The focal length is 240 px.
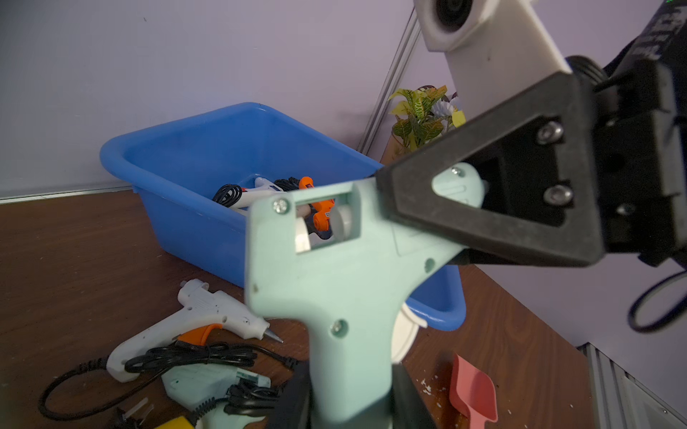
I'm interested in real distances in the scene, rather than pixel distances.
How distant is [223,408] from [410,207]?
0.226 meters

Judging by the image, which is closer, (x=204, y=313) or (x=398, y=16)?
(x=204, y=313)

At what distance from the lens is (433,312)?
226 millimetres

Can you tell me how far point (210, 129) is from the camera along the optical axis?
33.7 centimetres

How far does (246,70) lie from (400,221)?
1.446 feet

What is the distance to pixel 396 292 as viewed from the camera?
0.250 feet

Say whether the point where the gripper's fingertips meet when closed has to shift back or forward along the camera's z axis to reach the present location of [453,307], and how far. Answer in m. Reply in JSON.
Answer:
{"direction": "forward", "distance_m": 0.151}

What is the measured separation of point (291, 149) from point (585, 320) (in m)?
0.696

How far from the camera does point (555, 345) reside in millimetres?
471

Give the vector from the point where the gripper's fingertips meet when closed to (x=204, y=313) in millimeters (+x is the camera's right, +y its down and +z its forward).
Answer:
(-144, 28, 154)

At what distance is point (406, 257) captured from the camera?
0.254 feet

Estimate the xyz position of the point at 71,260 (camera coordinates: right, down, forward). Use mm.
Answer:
(-300, 29, 265)

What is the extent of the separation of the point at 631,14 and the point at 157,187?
699mm

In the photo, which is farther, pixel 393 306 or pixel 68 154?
pixel 68 154

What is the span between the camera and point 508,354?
409mm

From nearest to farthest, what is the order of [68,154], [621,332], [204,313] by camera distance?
[204,313] < [68,154] < [621,332]

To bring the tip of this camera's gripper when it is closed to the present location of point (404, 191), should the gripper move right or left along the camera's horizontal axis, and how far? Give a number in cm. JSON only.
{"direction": "right", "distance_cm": 1.8}

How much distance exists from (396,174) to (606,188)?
0.234ft

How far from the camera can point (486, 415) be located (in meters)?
0.282

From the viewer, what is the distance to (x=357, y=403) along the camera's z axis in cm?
7.2

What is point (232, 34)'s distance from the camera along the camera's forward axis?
35.2 centimetres

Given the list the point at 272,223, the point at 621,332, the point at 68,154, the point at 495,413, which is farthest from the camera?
the point at 621,332

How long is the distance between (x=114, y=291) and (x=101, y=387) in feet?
0.309

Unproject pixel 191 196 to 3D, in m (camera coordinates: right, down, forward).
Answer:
(-0.138, -0.030, 0.219)

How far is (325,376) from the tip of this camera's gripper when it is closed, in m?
0.026

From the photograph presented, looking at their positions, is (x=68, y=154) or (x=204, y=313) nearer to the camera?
(x=204, y=313)

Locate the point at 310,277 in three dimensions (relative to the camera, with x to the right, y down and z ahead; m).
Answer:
(-0.009, 0.012, 0.068)
